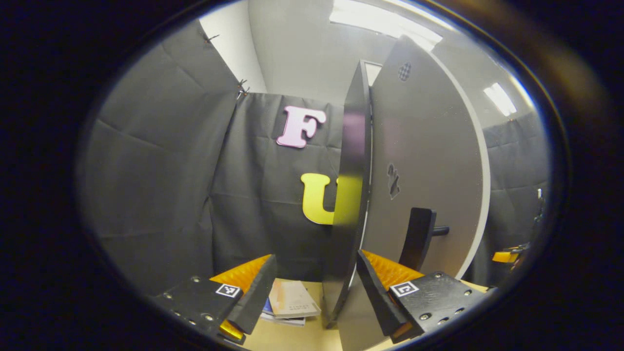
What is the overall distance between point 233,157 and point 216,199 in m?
0.308

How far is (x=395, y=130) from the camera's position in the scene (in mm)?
253

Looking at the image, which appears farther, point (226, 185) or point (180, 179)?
point (226, 185)

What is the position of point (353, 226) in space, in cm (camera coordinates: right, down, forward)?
(9.9, 13.4, 34.7)

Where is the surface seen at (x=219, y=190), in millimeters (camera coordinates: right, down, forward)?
(-538, 86, 785)

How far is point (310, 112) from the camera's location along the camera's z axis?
3.387ft

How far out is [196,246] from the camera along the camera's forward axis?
55.9cm

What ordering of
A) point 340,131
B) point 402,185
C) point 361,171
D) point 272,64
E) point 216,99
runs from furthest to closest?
point 272,64, point 340,131, point 216,99, point 361,171, point 402,185

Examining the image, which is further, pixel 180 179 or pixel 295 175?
pixel 295 175

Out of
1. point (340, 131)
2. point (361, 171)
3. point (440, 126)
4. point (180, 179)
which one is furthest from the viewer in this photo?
point (340, 131)

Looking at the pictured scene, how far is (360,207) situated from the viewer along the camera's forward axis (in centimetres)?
32.5

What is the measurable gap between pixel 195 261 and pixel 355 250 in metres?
0.797

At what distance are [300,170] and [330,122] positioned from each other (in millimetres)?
464

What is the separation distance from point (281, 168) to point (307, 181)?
178mm

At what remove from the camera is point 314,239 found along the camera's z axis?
876 mm

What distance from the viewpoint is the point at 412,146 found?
0.203 m

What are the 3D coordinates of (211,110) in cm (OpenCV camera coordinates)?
(-58.5, -43.6, 68.2)

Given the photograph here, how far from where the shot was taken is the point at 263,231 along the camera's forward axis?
820 millimetres

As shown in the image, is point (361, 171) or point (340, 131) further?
point (340, 131)

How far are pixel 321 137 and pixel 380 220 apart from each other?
85.3 cm

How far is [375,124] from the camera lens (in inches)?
13.48

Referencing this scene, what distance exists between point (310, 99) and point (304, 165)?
0.603m

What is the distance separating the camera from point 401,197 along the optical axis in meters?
0.221
